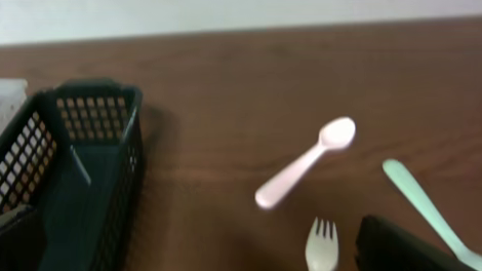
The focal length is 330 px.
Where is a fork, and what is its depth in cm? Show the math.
Pixel: (322, 237)
Endpoints: (306, 259), (337, 259)
Apparent size = 337 - 306 = 31 px
Actual size: about 2.7 cm
Distance from the camera = focal length * actual size / apparent size = 330 * 2.7 / 31 = 28.7 cm
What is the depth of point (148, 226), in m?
0.328
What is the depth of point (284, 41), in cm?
57.1
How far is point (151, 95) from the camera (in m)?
0.489
